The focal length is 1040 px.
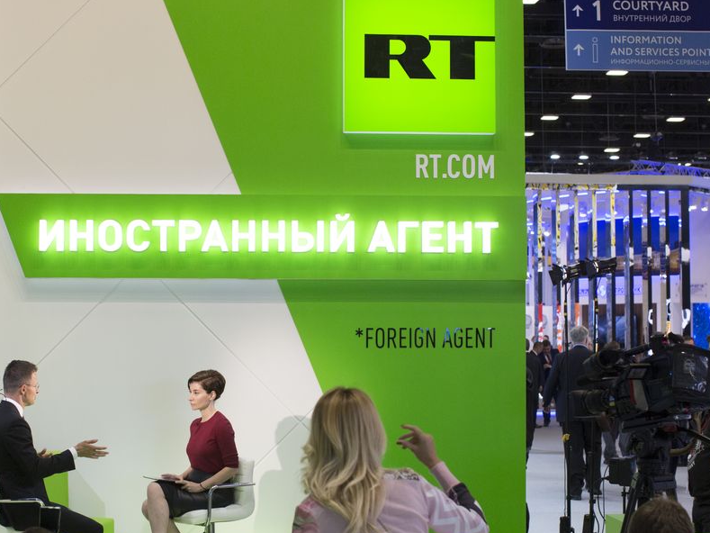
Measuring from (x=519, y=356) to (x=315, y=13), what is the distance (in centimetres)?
230

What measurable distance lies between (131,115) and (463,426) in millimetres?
2612

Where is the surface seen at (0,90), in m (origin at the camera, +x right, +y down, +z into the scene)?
(-2.06, -1.02, 5.92)

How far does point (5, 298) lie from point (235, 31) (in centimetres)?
203

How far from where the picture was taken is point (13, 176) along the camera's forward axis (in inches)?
232

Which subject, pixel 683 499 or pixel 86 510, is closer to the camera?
pixel 86 510

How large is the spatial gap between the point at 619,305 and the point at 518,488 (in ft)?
41.8

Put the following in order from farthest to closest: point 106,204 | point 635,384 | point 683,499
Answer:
point 683,499, point 106,204, point 635,384

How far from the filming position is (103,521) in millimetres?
5626

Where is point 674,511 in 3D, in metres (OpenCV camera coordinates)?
(0.83, 0.64, 2.81)

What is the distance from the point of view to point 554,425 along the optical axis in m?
17.5

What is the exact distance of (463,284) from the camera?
604 centimetres

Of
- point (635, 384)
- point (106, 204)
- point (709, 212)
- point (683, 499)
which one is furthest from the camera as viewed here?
point (709, 212)

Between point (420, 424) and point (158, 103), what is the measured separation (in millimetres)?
2390

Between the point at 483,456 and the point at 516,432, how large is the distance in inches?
9.4

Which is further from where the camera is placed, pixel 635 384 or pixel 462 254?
pixel 462 254

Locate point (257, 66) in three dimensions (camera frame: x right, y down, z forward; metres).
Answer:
(-0.56, -1.16, 6.02)

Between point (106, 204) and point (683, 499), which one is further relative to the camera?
point (683, 499)

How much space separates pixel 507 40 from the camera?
6137mm

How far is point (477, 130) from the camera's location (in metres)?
6.04

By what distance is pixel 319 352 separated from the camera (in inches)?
236

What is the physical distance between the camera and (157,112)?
598 centimetres

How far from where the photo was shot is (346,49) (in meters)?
5.99
